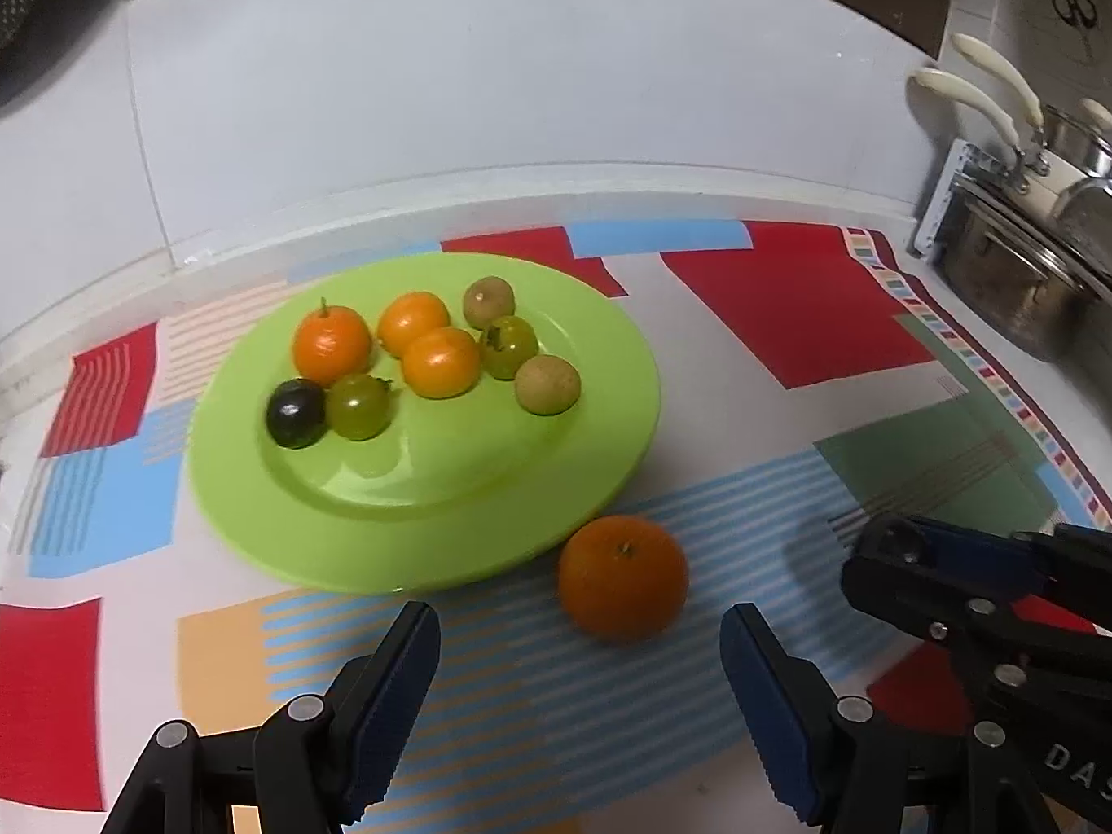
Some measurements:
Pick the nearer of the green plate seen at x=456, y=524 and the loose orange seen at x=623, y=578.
The loose orange
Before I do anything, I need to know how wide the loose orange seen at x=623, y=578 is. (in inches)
1.6 in
